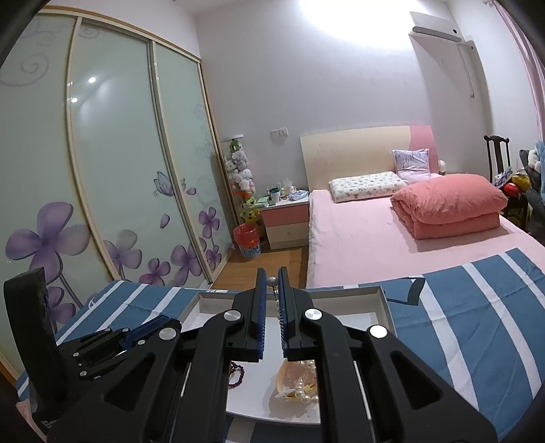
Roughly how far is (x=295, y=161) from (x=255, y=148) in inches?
17.62

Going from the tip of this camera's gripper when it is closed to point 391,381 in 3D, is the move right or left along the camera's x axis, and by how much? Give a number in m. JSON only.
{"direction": "right", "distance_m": 0.034}

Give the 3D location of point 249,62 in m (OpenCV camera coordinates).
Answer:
(-0.239, -1.711, 1.788)

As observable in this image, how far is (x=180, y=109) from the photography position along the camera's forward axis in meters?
1.554

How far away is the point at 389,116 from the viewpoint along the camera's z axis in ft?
5.649

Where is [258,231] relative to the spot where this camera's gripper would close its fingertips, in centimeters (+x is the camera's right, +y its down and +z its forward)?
(-13.4, 6.3, 191.8)

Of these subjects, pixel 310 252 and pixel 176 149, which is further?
pixel 176 149

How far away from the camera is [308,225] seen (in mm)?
1950

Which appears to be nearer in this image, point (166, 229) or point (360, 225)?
point (360, 225)

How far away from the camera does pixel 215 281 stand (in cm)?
178.5

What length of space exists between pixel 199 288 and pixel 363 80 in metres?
2.511

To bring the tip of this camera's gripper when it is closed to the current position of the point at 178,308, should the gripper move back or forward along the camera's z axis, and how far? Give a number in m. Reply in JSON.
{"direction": "forward", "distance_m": 0.254}

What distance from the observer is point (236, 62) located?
5.920ft

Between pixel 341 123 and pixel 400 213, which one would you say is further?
pixel 341 123

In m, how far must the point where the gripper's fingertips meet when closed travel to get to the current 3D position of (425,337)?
0.253

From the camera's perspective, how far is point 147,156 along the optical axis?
1209 mm

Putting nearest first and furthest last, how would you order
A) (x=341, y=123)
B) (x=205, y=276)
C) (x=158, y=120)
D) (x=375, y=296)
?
(x=375, y=296)
(x=158, y=120)
(x=205, y=276)
(x=341, y=123)

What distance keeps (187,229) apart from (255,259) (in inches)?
29.24

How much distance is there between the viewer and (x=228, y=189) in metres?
2.292

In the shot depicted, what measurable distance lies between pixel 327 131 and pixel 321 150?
212 millimetres

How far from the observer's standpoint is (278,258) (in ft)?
6.378

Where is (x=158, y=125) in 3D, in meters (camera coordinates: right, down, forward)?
(-0.855, -0.720, 1.306)

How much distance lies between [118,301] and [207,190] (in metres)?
1.576

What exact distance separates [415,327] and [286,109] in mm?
2136

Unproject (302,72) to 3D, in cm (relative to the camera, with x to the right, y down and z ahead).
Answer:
(31.3, -152.0, 174.4)

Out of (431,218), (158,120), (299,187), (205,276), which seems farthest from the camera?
(299,187)

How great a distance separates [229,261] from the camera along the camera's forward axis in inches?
82.21
